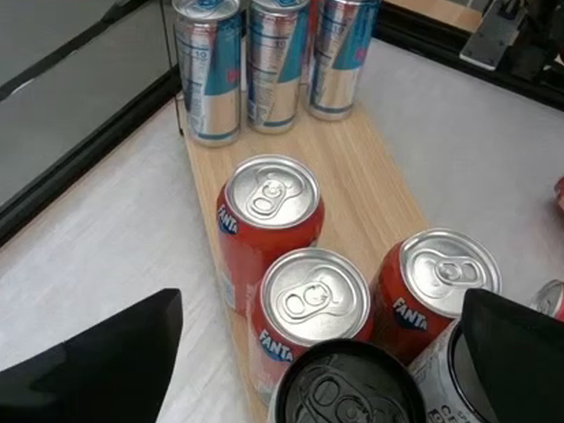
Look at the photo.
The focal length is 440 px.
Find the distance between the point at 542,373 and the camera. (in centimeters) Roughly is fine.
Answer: roughly 8 centimeters
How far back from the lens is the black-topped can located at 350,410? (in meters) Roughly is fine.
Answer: roughly 0.15 meters
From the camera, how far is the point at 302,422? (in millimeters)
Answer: roughly 150 millimeters
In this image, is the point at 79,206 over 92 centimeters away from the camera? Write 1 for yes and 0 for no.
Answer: 0
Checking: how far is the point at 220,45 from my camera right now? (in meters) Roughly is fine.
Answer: roughly 0.35 meters
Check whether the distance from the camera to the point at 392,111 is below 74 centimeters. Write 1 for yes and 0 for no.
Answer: 1
